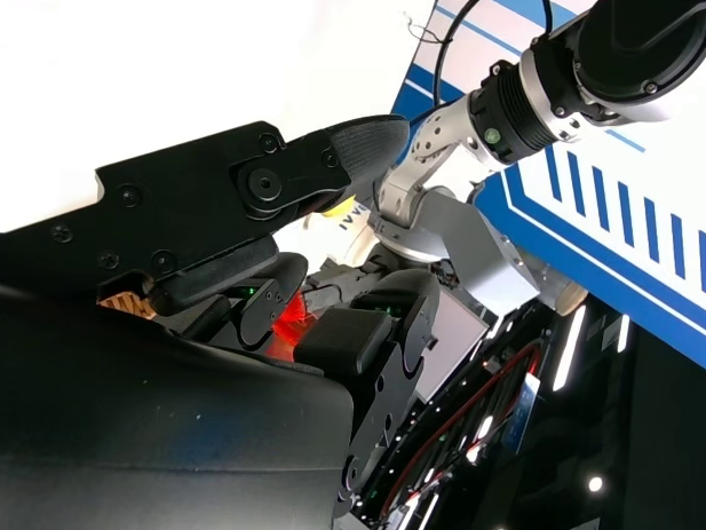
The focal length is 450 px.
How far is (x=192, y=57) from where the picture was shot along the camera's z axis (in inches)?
11.46

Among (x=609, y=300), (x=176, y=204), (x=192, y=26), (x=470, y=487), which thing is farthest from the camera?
(x=470, y=487)

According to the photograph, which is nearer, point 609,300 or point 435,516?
point 609,300

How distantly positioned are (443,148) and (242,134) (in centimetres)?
29.5

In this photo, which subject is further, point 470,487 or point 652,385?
point 470,487

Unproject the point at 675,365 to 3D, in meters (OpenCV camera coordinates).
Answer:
(2.636, 0.823, 3.618)

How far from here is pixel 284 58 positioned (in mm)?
373

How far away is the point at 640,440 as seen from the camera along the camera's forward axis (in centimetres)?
342.6

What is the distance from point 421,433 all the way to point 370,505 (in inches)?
42.24

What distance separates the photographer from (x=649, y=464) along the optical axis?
323.2 centimetres

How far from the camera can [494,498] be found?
14.219ft

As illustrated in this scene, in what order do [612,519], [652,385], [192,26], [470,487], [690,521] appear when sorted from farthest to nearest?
[470,487]
[652,385]
[612,519]
[690,521]
[192,26]

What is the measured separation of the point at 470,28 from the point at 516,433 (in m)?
4.47

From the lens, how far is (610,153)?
100.7cm

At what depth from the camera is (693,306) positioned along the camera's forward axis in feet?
3.48

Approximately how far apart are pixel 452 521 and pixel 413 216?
5.17m

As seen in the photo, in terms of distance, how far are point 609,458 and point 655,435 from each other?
40.3 centimetres

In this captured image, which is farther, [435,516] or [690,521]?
[435,516]

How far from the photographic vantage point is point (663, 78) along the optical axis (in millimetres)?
247

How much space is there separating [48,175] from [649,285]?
123.5cm

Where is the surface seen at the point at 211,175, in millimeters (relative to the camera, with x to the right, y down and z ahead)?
(-24, -15, 77)

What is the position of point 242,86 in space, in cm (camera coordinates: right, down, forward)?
(-8.5, -13.8, 34.9)

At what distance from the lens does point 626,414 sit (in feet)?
12.12
